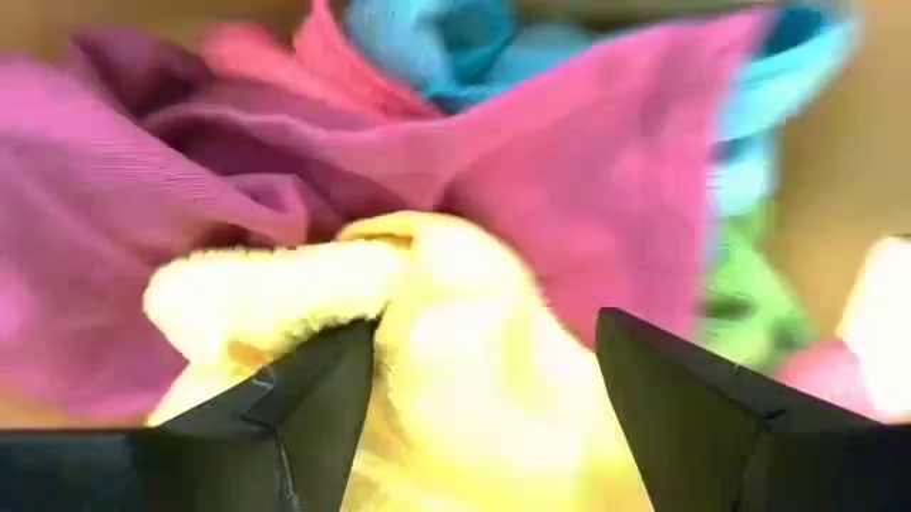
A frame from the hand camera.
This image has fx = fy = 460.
**In which direction and by how much should the end effector translate sideways to align with the pale yellow towel located at (414, 270)?**
1.9 cm to the left

